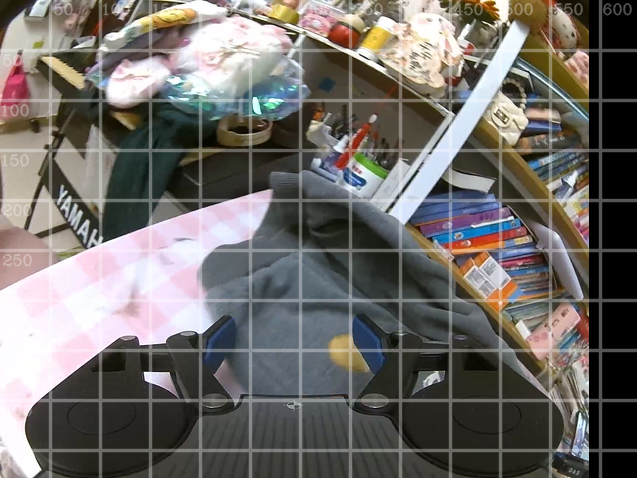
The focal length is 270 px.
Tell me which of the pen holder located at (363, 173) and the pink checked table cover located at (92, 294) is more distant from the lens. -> the pen holder
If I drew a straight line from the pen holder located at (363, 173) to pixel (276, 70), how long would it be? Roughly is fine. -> roughly 30 cm
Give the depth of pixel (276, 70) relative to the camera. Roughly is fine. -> roughly 36 cm
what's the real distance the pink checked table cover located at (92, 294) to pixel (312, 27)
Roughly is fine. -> roughly 69 cm
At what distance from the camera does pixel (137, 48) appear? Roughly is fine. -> roughly 26 cm
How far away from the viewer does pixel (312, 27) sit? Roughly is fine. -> roughly 49 cm
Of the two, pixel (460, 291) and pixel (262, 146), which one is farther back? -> pixel (460, 291)
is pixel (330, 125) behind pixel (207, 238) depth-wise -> yes
